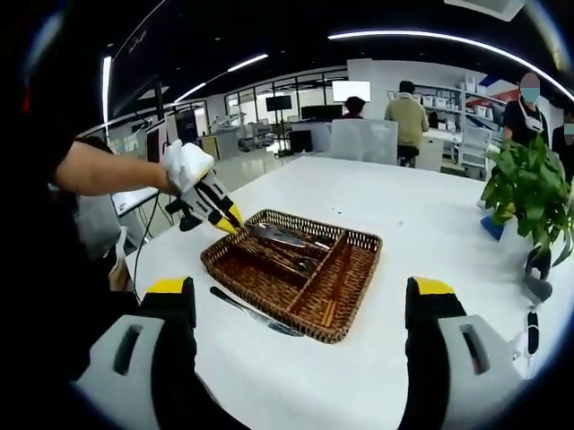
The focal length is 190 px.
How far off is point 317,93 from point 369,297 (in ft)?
20.317

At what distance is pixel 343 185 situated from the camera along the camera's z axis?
0.791 m

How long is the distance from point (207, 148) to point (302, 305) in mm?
5421

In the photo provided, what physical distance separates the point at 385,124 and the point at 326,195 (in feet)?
2.226

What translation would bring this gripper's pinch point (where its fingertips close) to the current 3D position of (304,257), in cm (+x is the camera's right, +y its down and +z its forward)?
(0.7, 7.9, 30.2)

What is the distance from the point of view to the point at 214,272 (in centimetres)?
37.0

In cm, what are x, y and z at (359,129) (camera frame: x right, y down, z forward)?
(39.5, -44.8, 110.4)

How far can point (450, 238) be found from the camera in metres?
0.402

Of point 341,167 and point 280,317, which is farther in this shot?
point 341,167

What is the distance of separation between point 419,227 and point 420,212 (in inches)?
3.50

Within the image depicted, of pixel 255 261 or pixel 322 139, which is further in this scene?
pixel 322 139

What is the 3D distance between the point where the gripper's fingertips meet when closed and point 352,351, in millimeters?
222

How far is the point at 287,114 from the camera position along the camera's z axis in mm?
5741

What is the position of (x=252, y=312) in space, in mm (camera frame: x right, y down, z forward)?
(-85, 215, 311)

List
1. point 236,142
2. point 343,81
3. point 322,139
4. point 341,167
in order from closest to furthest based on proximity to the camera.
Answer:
point 341,167
point 343,81
point 322,139
point 236,142

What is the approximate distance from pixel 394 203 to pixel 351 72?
5723mm

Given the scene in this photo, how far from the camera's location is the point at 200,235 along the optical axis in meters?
0.556

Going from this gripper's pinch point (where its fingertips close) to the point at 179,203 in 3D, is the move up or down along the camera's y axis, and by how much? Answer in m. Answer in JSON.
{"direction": "up", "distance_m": 0.048}

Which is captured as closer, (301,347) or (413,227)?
(301,347)

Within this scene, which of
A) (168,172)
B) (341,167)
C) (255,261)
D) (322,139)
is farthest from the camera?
(322,139)

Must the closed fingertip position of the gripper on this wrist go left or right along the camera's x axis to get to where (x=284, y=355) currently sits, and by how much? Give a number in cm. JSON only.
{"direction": "left", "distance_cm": 3.1}

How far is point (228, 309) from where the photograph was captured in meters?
0.315

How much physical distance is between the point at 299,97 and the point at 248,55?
226.7cm

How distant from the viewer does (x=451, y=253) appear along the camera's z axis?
354mm

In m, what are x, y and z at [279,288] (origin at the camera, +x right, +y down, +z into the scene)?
(-0.036, 0.180, 0.358)

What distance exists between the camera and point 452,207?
53.3cm

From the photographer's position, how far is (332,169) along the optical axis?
1001mm
